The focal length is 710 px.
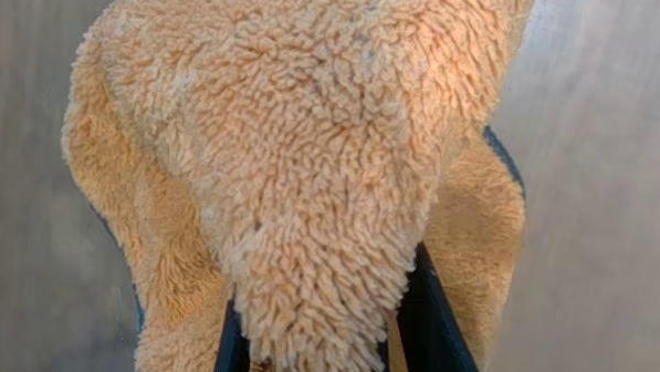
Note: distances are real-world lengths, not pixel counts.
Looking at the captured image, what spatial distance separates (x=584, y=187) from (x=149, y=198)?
1.116ft

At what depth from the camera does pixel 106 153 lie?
0.148m

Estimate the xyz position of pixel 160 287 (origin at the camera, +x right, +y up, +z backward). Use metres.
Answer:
(-0.035, -0.020, -0.140)

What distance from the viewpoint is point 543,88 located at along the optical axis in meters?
0.405

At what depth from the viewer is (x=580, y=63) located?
1.322 feet

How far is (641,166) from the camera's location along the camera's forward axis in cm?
42.9

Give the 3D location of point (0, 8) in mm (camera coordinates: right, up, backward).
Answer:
(-170, 91, -354)

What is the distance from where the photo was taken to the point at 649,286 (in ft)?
1.494

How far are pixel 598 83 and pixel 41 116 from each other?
30.6 cm

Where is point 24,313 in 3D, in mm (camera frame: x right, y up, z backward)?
(-185, -77, -409)

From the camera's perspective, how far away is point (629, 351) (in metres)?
0.470

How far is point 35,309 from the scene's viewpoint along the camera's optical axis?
409mm

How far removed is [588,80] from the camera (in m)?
0.407

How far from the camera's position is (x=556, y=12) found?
392mm

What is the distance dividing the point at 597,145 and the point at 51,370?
35.3 centimetres
